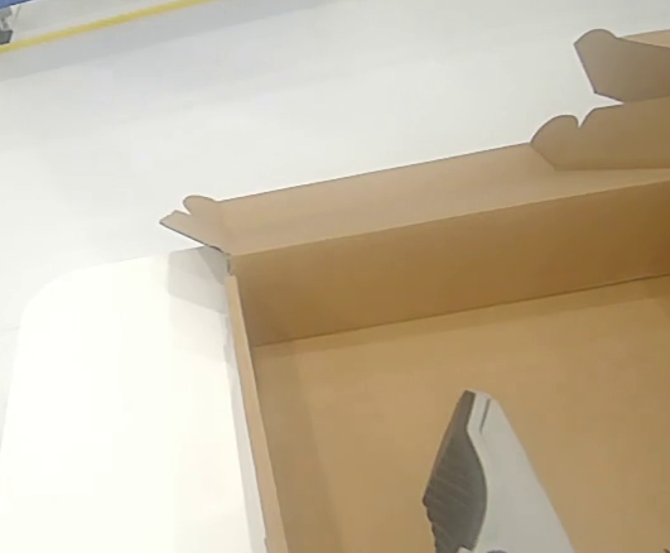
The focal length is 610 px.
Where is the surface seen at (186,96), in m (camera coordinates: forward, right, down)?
(2.197, -0.523, -0.643)

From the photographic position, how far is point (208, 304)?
0.448 metres

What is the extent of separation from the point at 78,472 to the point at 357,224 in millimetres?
235

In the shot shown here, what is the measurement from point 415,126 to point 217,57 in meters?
0.885

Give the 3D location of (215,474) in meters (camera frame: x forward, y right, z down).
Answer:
(0.344, -0.068, 0.116)

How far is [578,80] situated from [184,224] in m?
1.977

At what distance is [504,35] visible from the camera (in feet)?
7.725

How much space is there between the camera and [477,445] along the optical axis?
4.31 inches

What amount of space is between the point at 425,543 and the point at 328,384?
0.114 metres

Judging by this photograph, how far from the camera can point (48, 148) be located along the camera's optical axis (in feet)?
6.589

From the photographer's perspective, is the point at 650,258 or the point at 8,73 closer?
the point at 650,258

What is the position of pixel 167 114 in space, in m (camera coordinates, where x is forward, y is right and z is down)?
(2.117, -0.572, -0.567)

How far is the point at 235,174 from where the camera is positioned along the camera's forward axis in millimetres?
1839

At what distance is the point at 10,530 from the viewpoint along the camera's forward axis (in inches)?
11.95

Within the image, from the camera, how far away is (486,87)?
83.14 inches

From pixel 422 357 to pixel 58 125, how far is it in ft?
6.876

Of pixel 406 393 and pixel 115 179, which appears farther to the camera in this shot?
pixel 115 179

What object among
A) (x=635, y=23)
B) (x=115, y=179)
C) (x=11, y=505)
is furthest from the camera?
(x=635, y=23)

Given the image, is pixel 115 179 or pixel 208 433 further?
pixel 115 179

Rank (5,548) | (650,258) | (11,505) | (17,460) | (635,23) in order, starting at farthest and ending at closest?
(635,23) > (650,258) > (17,460) > (11,505) > (5,548)

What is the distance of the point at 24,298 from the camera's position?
4.848ft

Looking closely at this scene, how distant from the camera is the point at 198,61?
238.4 centimetres

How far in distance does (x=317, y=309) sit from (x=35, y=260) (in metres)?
1.435
